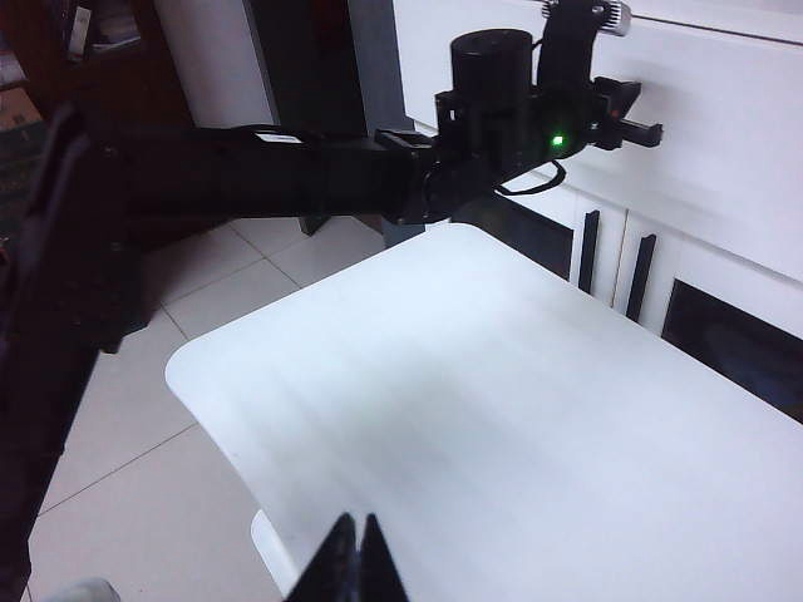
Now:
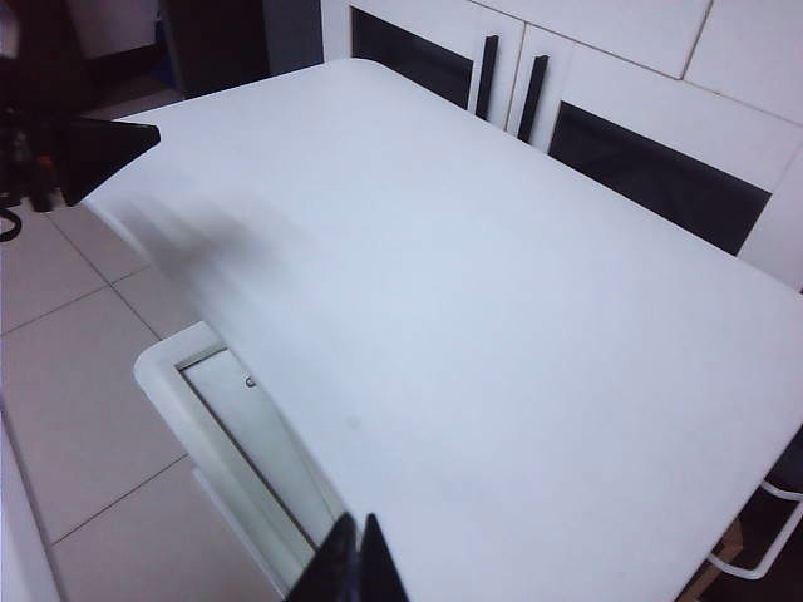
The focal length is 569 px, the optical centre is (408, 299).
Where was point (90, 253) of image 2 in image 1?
hidden
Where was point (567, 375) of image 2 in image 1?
out of view
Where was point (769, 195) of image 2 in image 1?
out of view
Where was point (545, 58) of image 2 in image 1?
[652, 238]
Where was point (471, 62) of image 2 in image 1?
[571, 230]
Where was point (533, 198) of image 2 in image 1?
[648, 407]
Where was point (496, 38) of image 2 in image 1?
[596, 214]
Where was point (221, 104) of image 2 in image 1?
[326, 297]
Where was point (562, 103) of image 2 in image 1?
[677, 281]
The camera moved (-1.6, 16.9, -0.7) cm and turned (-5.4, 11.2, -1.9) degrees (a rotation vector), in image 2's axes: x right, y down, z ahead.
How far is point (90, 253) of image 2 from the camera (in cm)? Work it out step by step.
Same point in image 1: hidden, so can't triangulate
Estimated depth ≈ 169.7 cm
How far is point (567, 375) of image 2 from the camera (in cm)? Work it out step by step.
Same point in image 1: out of view, so can't triangulate
Estimated depth ≈ 45.2 cm
